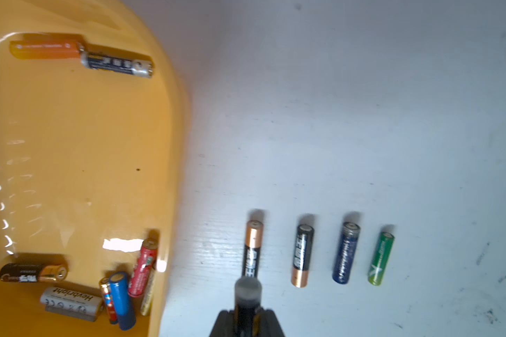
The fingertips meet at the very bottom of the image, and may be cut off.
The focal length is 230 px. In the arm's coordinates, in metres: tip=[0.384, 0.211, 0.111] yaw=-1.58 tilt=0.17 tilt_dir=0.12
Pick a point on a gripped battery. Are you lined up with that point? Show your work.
Gripped battery: at (245, 328)
Where the gripper would land: (243, 322)
Error right in the image ≈ 0.001 m
Error up in the image ≈ 0.005 m (measured in the arm's xy plane; from this camera angle, the point appears below the landing spot)
Image right, in the arm's axes = (cos(yaw), sin(yaw)) = (cos(-1.58), sin(-1.58)) = (-0.009, -1.000)
Image up, in the arm's axes = (-sin(yaw), cos(yaw)) = (1.000, -0.009)
Move = error right · image right + error up · image up = 0.001 · (-0.009, -1.000) + 0.005 · (1.000, -0.009) = (0.005, -0.001) m
New position = tip + move = (0.384, 0.211) + (0.005, -0.001) = (0.389, 0.210) m
Length of the move = √(0.005² + (-0.001)²) = 0.005 m
Lined up (within 0.02 m)? 0.005 < 0.02, so yes
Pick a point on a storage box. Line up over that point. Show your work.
Storage box: at (60, 155)
Where the gripper would land: (243, 322)
Error right in the image ≈ -0.138 m
Error up in the image ≈ 0.047 m
Image right, in the arm's axes = (cos(yaw), sin(yaw)) = (cos(-1.58), sin(-1.58)) = (-0.009, -1.000)
Image up, in the arm's axes = (-sin(yaw), cos(yaw)) = (1.000, -0.009)
Move = error right · image right + error up · image up = -0.138 · (-0.009, -1.000) + 0.047 · (1.000, -0.009) = (0.048, 0.138) m
New position = tip + move = (0.384, 0.211) + (0.048, 0.138) = (0.432, 0.349) m
Length of the move = √(0.048² + 0.138²) = 0.146 m
Lined up before the move (within 0.02 m)? 0.146 ≥ 0.02, so no
